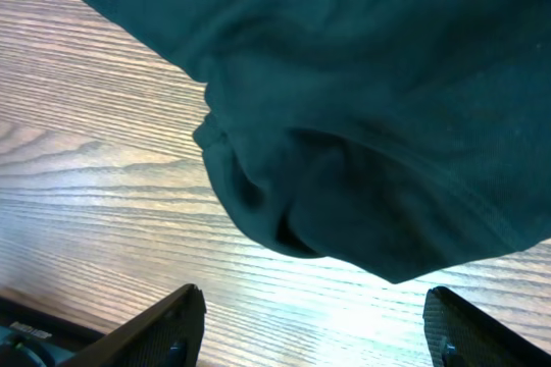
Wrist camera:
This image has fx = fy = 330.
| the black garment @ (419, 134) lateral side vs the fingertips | Right |
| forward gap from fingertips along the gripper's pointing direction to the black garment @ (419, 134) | 10cm |
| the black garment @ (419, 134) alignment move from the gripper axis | Right: 6cm and up: 2cm |
